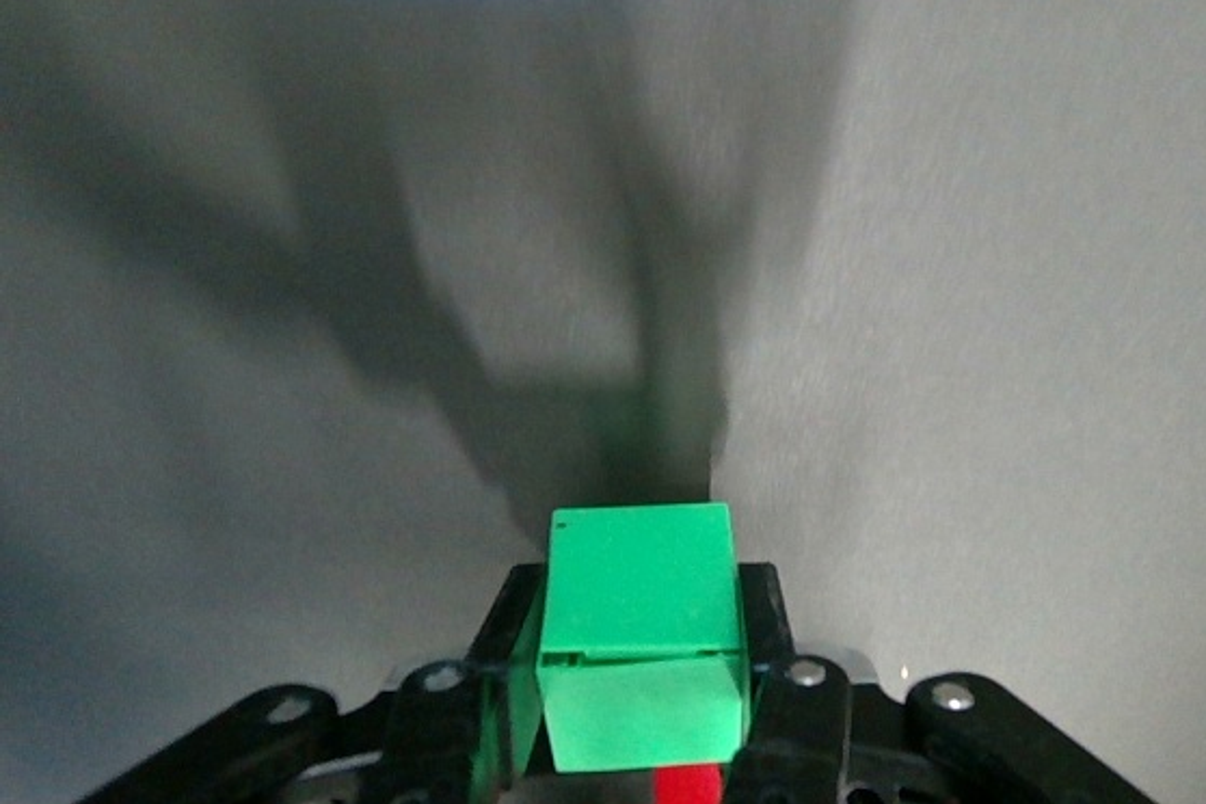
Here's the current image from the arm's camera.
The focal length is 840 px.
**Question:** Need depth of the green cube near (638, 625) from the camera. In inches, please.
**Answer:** 5.5 inches

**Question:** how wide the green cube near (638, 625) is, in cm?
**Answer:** 3.4 centimetres

